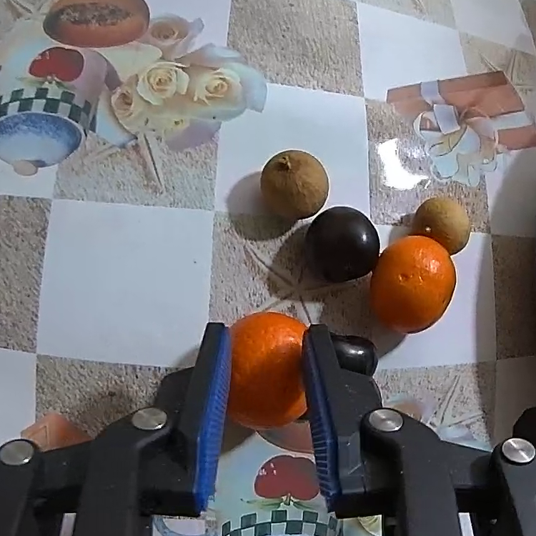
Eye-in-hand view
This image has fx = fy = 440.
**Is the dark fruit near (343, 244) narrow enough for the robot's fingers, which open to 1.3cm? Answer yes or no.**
no

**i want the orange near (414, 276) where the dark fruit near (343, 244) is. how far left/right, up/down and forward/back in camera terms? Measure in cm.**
left 2.5cm, up 1.1cm, forward 0.8cm

